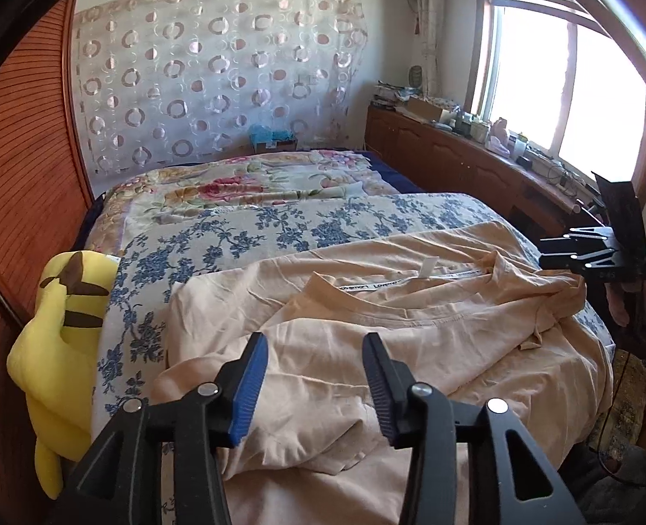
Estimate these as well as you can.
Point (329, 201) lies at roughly 40 centimetres from the camera.
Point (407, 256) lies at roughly 31 centimetres from the camera.
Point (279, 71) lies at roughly 153 centimetres from the camera.
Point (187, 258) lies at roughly 28 centimetres from the camera.
